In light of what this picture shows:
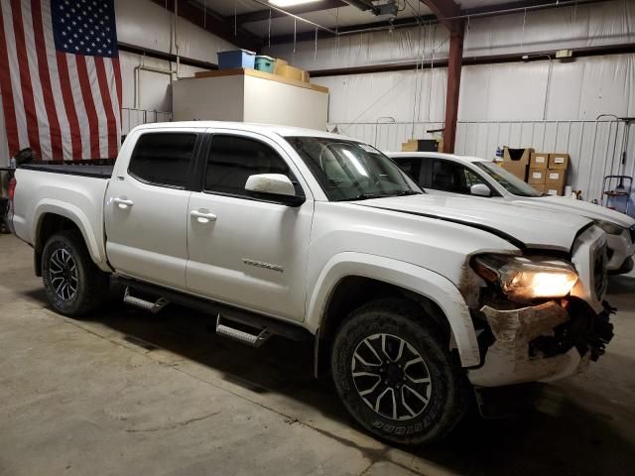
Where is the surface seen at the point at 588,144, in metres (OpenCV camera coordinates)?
(4.98, -1.72, 8.93)

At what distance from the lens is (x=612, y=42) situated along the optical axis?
8.62 m

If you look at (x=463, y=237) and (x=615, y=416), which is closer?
(x=463, y=237)

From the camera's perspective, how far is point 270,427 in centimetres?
267

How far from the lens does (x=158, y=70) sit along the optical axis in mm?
11047

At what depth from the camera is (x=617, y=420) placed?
116 inches

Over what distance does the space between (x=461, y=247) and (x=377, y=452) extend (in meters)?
1.14

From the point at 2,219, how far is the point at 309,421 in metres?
8.26

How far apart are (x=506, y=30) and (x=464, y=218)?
863 cm

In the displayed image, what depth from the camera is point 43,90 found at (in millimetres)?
8656

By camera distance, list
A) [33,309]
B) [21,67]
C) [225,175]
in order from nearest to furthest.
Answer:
[225,175] → [33,309] → [21,67]

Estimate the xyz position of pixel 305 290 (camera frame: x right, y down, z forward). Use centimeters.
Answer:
(-7, 29, 274)

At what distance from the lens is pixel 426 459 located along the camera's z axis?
2.44 metres

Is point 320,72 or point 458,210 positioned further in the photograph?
point 320,72

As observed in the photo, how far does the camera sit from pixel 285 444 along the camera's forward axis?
8.26 ft

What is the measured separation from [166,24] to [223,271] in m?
9.96

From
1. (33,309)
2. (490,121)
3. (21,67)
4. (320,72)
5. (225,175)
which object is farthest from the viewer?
(320,72)

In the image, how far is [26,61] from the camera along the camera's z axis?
8398mm

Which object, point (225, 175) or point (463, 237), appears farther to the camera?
point (225, 175)

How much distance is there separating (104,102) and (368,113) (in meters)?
5.77

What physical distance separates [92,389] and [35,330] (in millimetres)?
1300

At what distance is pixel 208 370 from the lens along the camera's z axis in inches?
133

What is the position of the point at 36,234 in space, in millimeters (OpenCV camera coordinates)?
(-2506, -31, 4336)
